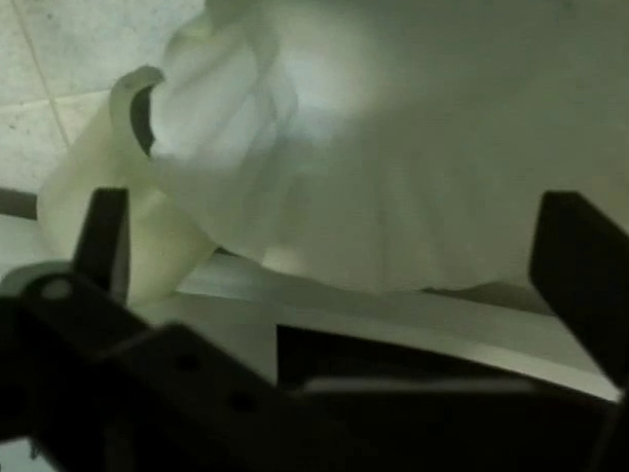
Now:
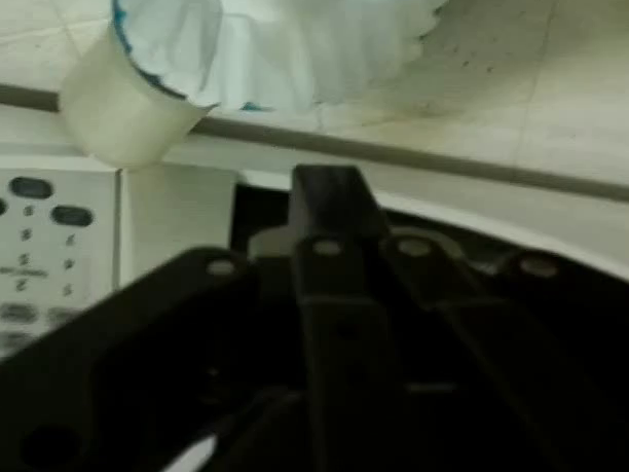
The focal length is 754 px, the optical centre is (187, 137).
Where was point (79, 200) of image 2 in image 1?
hidden
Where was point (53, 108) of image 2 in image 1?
[29, 214]
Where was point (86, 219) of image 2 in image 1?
hidden
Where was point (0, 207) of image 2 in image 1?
out of view
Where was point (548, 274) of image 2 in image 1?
on the gripper
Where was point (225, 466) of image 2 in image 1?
on the gripper
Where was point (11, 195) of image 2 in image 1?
out of view
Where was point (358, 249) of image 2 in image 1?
on the gripper
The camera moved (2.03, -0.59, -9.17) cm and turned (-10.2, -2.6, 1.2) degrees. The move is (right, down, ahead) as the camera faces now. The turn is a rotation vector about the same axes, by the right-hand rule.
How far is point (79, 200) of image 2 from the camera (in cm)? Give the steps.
Match in image 1: hidden, so can't triangulate
Depth by eye ≈ 33.4 cm
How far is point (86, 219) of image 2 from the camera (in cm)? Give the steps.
Match in image 1: hidden, so can't triangulate
Depth by eye ≈ 33.0 cm
